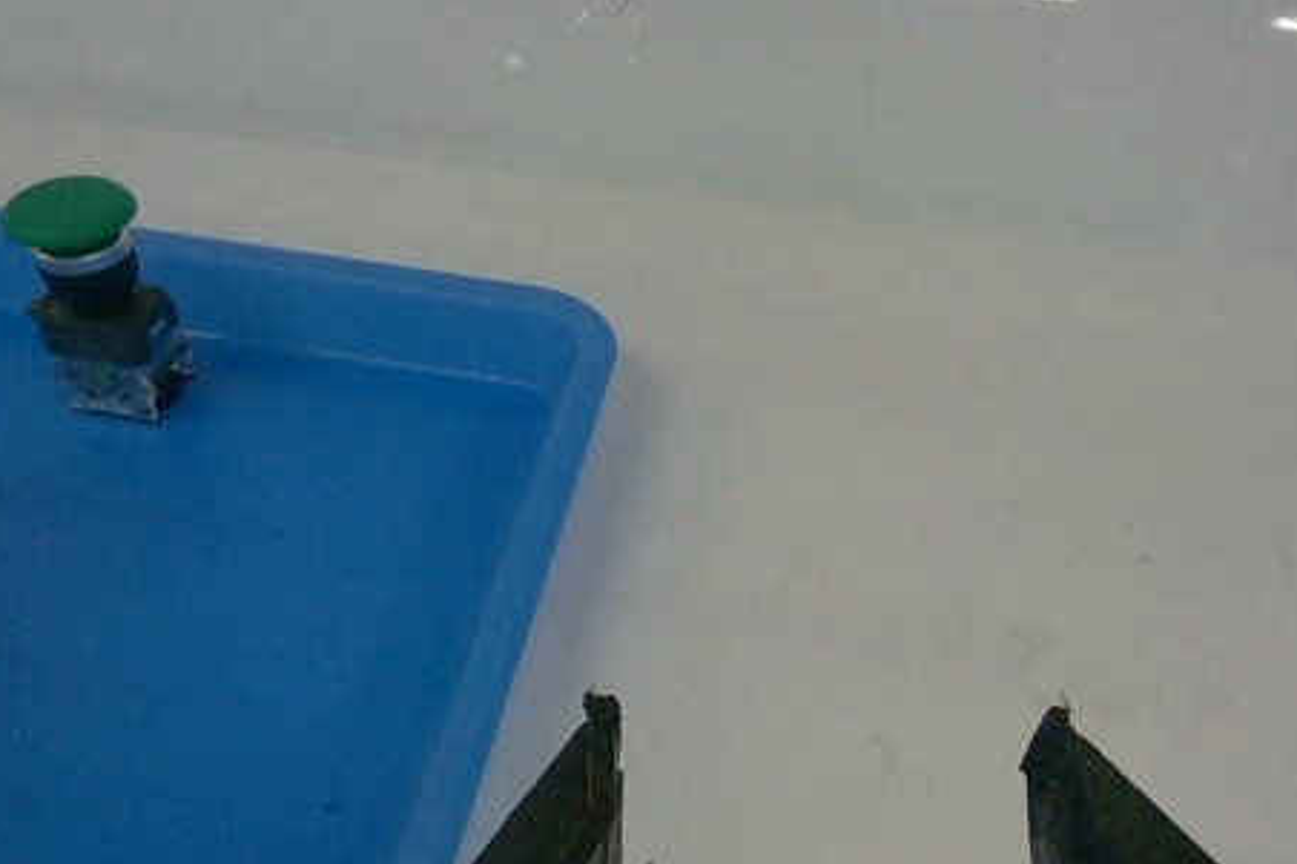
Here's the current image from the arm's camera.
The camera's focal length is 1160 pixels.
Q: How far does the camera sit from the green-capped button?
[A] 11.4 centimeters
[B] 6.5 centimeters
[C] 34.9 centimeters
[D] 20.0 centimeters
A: C
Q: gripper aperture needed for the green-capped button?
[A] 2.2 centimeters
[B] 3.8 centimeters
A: B
